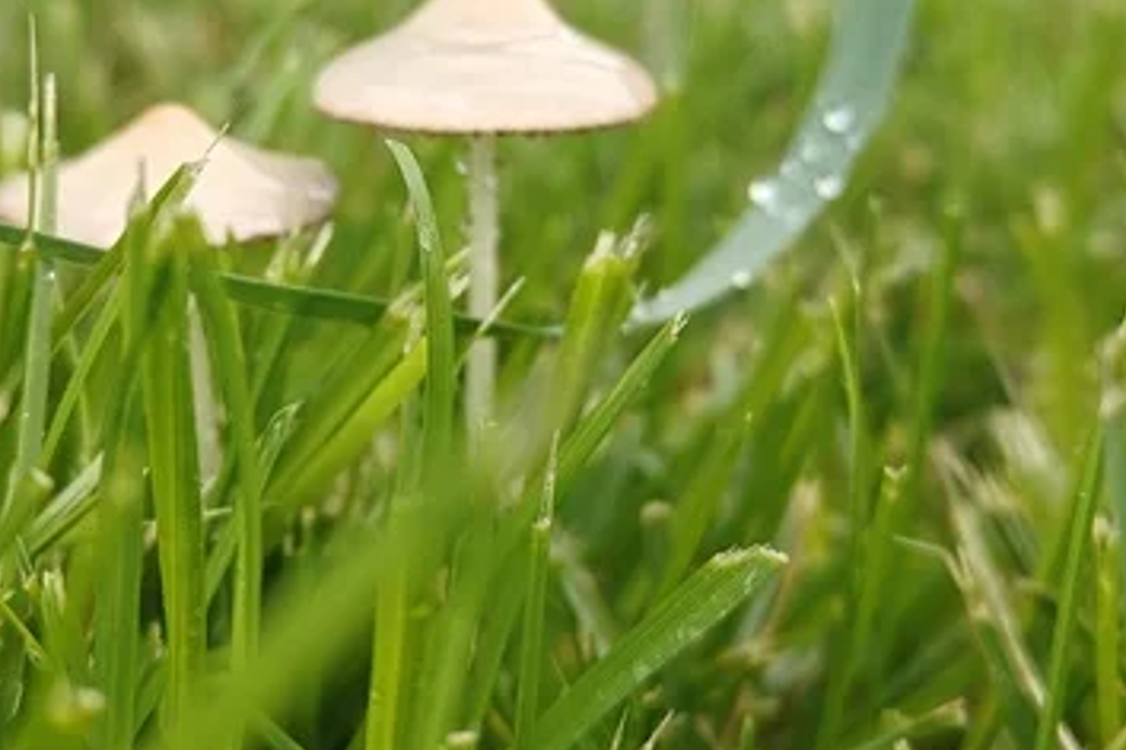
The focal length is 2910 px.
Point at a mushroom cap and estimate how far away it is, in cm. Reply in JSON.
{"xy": [154, 163], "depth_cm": 17.5}
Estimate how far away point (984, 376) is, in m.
0.232
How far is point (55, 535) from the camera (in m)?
0.153
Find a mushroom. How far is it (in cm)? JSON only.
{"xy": [485, 100], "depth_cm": 16.2}
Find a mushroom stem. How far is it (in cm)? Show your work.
Position in the image: (481, 281)
Opposite edges: (478, 433), (485, 138)
Apparent size = √((485 − 478)² + (433 − 138)²) = 295 px
Real size ≈ 1.7 cm
Distance from the camera = focal length × real size ÷ apparent size = 2910 × 1.7 ÷ 295 = 16.8 cm
